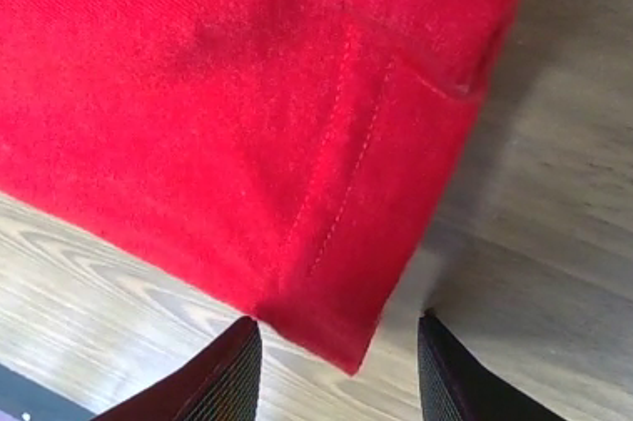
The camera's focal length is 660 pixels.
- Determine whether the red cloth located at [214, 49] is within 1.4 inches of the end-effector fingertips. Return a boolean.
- false
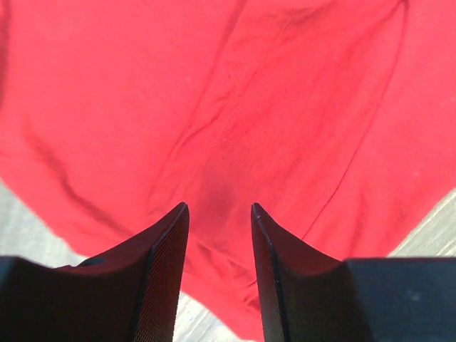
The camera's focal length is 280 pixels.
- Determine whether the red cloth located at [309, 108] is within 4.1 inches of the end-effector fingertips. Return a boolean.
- true
